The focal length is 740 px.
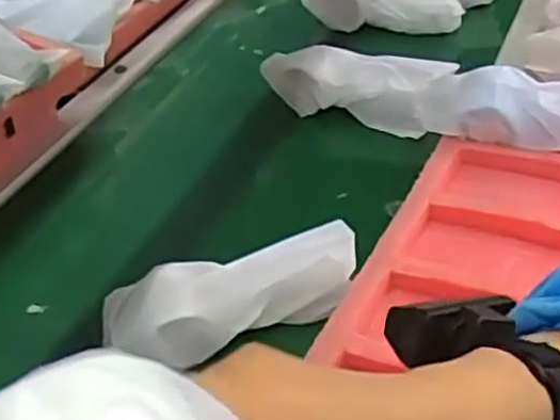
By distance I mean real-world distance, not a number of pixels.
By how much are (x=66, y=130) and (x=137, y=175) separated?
9.4 centimetres

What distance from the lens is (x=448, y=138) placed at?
0.657m

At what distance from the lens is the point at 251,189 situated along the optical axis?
794mm

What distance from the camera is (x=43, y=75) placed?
0.732 metres

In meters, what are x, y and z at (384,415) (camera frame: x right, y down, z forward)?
(0.038, 0.075, 0.270)

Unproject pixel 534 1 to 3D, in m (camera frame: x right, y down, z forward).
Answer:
(0.305, -0.250, 0.876)

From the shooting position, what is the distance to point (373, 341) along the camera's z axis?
0.495m

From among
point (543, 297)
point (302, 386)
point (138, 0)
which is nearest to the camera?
point (302, 386)

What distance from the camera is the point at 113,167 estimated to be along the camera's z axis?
0.860 m

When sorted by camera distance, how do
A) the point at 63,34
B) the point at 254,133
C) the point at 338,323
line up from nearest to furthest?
the point at 338,323 < the point at 254,133 < the point at 63,34

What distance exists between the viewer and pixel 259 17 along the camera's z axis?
1.009 metres

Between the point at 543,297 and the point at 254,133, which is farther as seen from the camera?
the point at 254,133

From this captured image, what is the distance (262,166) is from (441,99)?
21.8 cm

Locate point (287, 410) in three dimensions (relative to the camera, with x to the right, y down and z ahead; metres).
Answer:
(0.003, 0.069, 0.256)

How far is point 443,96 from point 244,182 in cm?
23.9

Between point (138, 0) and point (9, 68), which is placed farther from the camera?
point (138, 0)

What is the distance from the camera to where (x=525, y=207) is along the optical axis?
0.583 metres

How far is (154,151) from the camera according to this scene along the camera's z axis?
2.889 ft

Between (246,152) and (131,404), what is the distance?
1.993 ft

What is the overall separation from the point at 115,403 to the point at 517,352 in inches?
8.37

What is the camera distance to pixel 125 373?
0.201 metres

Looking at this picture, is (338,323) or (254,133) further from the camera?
(254,133)

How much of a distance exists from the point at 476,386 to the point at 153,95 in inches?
26.38
